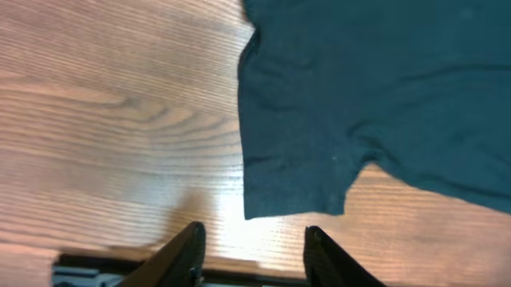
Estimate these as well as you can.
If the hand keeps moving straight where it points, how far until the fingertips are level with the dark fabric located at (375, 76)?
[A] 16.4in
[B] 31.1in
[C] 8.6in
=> [C]
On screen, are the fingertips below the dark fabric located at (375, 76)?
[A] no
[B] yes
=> [B]
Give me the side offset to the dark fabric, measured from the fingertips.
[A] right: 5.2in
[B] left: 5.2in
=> [A]
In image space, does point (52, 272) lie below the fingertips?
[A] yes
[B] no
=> [A]
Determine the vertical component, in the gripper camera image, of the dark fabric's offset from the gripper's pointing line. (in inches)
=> up: 0.6in
